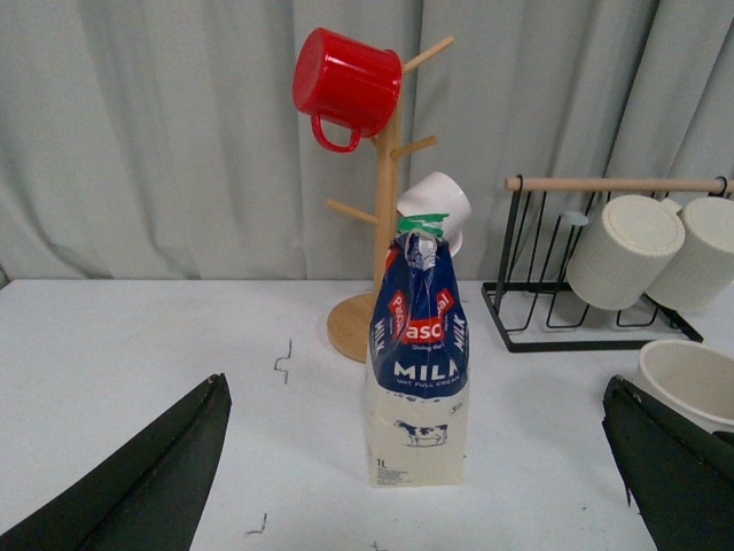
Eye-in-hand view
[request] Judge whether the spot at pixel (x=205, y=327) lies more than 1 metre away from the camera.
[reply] no
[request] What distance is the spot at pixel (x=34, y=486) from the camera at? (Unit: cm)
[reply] 36.0 centimetres
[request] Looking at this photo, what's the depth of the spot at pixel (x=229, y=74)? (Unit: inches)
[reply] 18.1 inches
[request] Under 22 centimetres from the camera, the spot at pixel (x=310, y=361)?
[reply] no
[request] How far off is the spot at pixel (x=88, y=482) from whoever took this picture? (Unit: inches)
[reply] 2.7 inches
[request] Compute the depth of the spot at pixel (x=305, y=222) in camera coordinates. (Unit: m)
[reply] 0.555 metres
